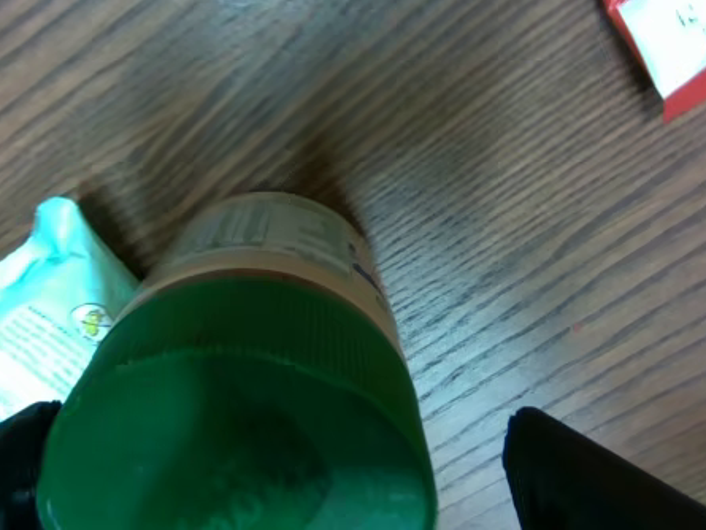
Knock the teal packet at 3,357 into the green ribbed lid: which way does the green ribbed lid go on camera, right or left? right
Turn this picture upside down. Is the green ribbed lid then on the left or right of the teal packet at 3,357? left
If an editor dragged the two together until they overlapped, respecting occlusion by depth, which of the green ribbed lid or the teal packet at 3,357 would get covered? the teal packet
